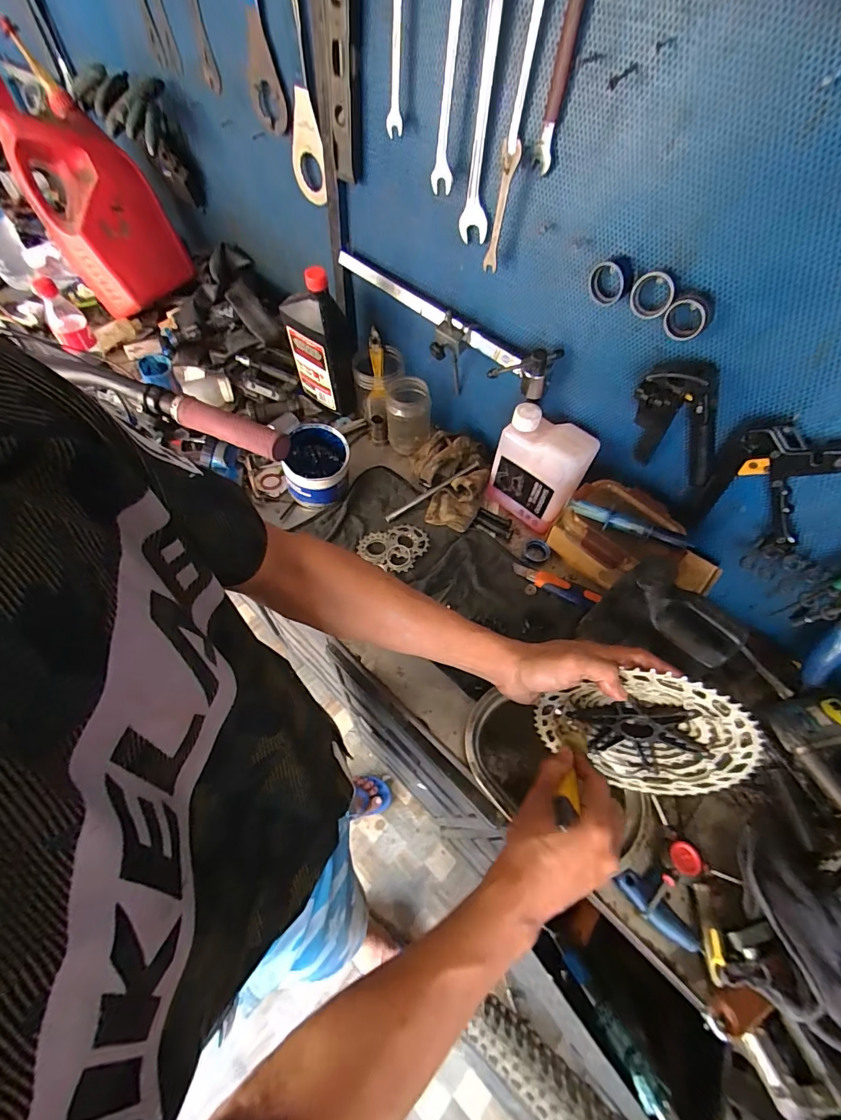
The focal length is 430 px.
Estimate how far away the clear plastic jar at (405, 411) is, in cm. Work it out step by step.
Edges: (406, 376), (406, 457)
Actual span ≈ 13.8 cm
Apparent span = 457 - 376 = 81 px
Depth = focal length × actual span / apparent span = 430 × 13.8 / 81 = 73.3 cm
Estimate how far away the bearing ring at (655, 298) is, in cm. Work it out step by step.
Edges: (652, 270), (652, 320)
Actual span ≈ 5.0 cm
Apparent span = 320 - 270 = 50 px
Depth = focal length × actual span / apparent span = 430 × 5.0 / 50 = 43.0 cm
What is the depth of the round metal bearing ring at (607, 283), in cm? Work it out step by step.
Edges: (606, 259), (606, 307)
Actual span ≈ 5.0 cm
Apparent span = 307 - 259 = 48 px
Depth = focal length × actual span / apparent span = 430 × 5.0 / 48 = 44.8 cm
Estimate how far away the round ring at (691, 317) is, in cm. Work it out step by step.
Edges: (662, 317), (712, 317)
Actual span ≈ 5.0 cm
Apparent span = 712 - 662 = 50 px
Depth = focal length × actual span / apparent span = 430 × 5.0 / 50 = 43.0 cm
